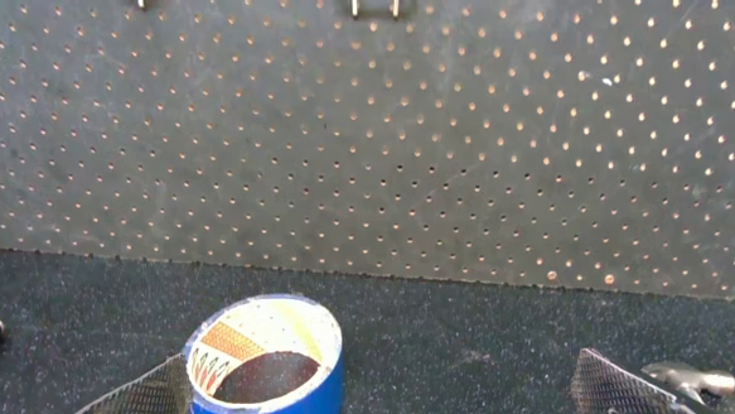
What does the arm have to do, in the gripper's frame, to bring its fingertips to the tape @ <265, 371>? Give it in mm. 82 mm left, 143 mm down and 127 mm forward to get there.
